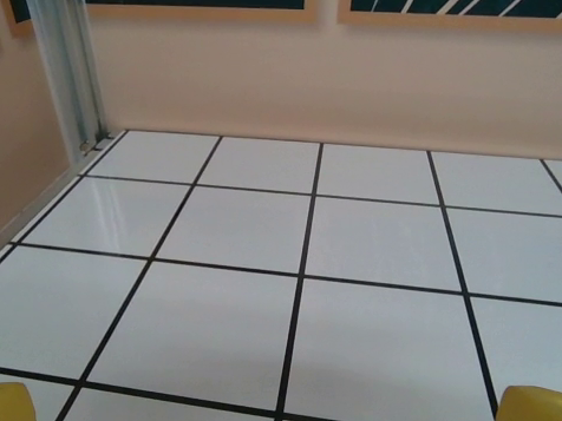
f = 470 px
camera to the aluminium post @ x=59, y=47 longer than camera to the spot at pixel x=551, y=369?
(A) Yes
(B) No
(A)

For the log: distance between the aluminium post @ x=59, y=47 and the spot at pixel x=311, y=81?
(A) 150 mm
(B) 247 mm
(B)

Let me know the depth of the spot at pixel x=239, y=35.
(A) 277 mm
(B) 457 mm
(B)

From the camera's point of view, is the spot at pixel x=311, y=81 more than 870 mm away?
(A) No
(B) Yes
(A)

Would you say the spot at pixel x=404, y=343 is behind the spot at pixel x=376, y=239, depth-wise, from the camera's view?
(A) No
(B) Yes
(A)

For this image, is the spot at pixel x=41, y=37 less than 670 mm away from the camera?
(A) No
(B) Yes
(B)

